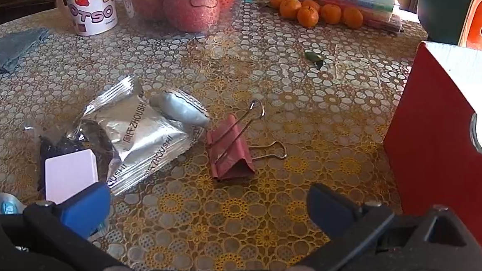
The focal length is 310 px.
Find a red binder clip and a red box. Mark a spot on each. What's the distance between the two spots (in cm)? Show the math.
Red binder clip: at (231, 152), depth ≈ 24.0 cm
Red box: at (466, 170), depth ≈ 13.1 cm
Gap across the image ≈ 13.1 cm
Depth gap = 24.0 - 13.1 = 10.9 cm
Total distance = √(gap across the image² + depth gap²) = √(13.1² + 10.9²) = 17.0 cm
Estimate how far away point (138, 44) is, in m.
0.435
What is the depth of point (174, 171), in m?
0.256
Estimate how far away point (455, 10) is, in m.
0.301
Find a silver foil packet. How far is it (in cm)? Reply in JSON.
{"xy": [138, 137], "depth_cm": 24.5}
